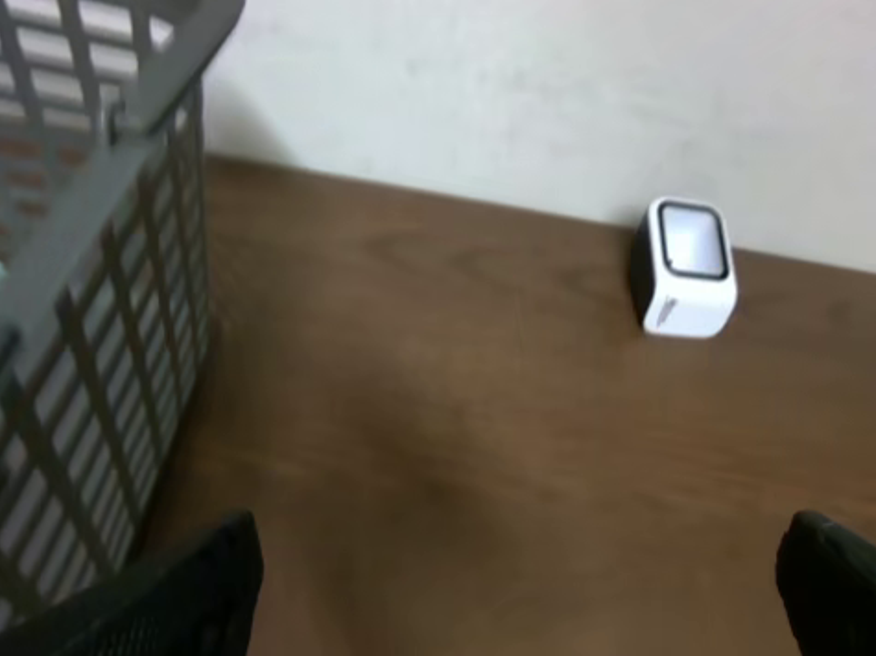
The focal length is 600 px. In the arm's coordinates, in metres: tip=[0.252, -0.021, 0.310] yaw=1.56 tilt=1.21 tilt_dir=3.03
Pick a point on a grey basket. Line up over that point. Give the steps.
Grey basket: pixel (23, 507)
Going straight down, the gripper lands: below the image
Gap right in the image ≈ -0.137 m
Gap up in the image ≈ 0.051 m
Image right, in the arm's axes = (cos(yaw), sin(yaw)) = (cos(1.56), sin(1.56)) = (0.011, 1.000)
Image up, in the arm's axes = (-sin(yaw), cos(yaw)) = (-1.000, 0.011)
Move = gap right × image right + gap up × image up = -0.137 × (0.011, 1.000) + 0.051 × (-1.000, 0.011) = (-0.053, -0.136) m
Target = tip + move = (0.252, -0.021) + (-0.053, -0.136) = (0.199, -0.157) m
Distance to move = √((-0.053)² + (-0.136)²) = 0.146 m
Lined up already (within 0.02 m)? 0.146 ≥ 0.02, so no
